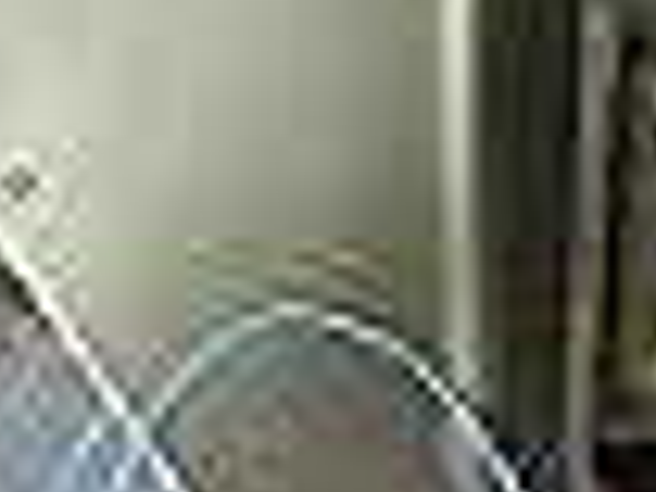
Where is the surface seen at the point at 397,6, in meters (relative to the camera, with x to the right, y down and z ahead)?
(0.024, -0.081, 0.380)

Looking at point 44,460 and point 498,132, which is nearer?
point 498,132

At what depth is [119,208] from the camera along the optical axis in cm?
37.2

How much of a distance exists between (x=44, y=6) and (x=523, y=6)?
0.153 metres

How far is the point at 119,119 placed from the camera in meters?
0.371

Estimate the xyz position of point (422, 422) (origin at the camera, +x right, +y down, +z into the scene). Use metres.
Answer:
(0.034, 0.061, 0.391)

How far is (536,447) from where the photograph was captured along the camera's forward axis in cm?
38.2

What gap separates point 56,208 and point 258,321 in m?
0.074

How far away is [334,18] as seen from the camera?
0.379 metres

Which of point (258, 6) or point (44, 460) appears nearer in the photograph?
point (258, 6)

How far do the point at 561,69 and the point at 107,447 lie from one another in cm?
45.0

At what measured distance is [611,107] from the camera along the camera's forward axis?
35.1 centimetres

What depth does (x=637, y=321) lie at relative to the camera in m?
0.354

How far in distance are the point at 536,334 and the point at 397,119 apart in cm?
8.6

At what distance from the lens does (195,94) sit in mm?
374

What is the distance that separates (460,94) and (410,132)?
0.021 metres

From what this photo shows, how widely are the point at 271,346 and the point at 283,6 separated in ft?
0.371

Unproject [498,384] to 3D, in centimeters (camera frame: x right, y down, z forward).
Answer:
(5.9, 4.8, 38.5)

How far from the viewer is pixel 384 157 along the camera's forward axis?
0.382 meters

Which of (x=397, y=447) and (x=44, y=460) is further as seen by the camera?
(x=44, y=460)

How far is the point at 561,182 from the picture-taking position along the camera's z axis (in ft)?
1.187
